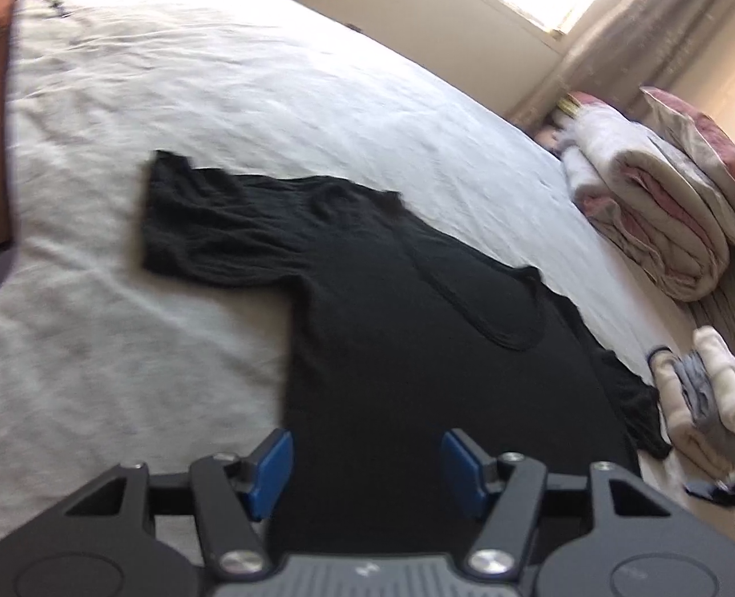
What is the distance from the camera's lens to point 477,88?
2220 millimetres

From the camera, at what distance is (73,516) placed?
63mm

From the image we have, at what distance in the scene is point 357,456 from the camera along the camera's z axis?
217 millimetres

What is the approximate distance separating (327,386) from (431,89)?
41.98 inches

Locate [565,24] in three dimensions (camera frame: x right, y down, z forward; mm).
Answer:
(1138, -1631, 1916)

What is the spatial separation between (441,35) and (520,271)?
2.179 metres

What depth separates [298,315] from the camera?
264 millimetres

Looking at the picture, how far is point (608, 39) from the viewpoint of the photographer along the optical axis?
67.68 inches

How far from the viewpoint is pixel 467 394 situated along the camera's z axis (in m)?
0.298

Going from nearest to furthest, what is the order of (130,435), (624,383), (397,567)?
(397,567)
(130,435)
(624,383)

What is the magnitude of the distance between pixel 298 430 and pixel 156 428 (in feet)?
0.241

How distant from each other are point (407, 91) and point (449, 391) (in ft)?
2.702

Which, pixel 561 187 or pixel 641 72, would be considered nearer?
pixel 561 187

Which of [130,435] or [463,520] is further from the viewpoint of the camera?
[463,520]

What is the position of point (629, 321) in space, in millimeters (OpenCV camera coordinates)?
(455, 30, 641)

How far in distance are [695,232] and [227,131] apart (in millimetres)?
1159

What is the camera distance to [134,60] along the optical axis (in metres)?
0.412

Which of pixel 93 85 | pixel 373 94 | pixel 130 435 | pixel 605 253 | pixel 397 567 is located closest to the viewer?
pixel 397 567

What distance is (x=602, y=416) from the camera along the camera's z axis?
1.251 ft

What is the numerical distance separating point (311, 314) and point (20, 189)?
0.228 m

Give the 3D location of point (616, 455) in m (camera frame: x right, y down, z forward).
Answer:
(0.247, 0.149, 0.349)

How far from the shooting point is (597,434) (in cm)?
35.5

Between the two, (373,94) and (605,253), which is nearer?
(373,94)
